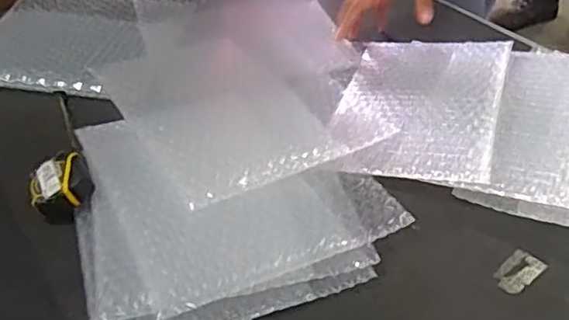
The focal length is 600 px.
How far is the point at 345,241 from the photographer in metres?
0.507

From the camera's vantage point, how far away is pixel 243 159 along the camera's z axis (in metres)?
0.557

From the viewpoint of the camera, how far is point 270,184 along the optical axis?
0.545 m

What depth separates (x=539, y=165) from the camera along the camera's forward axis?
0.553 m

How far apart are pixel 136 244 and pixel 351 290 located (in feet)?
0.598

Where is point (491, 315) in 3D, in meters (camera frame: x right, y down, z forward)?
(0.166, 0.125, 0.481)

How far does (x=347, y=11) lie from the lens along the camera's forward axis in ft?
2.431

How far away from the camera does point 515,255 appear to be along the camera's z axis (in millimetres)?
527

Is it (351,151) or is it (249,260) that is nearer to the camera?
(249,260)

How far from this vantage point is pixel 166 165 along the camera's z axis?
0.547 meters

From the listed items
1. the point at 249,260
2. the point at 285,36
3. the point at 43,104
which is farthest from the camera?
the point at 285,36

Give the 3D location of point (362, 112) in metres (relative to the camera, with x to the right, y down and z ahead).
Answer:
(0.083, -0.051, 0.636)

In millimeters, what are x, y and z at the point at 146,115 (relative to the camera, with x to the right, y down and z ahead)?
(-140, -45, 604)

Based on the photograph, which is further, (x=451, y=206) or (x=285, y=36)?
(x=285, y=36)

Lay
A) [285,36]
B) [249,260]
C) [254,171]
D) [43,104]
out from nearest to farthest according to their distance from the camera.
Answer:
[249,260] → [254,171] → [43,104] → [285,36]

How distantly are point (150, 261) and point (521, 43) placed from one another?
528mm

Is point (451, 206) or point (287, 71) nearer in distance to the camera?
point (451, 206)

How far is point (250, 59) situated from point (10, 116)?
0.275m

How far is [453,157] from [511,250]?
99 mm

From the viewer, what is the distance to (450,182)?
21.95 inches

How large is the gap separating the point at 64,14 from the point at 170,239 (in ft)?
1.596

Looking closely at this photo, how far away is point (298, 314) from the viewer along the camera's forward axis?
18.96 inches

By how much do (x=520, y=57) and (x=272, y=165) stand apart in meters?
0.350
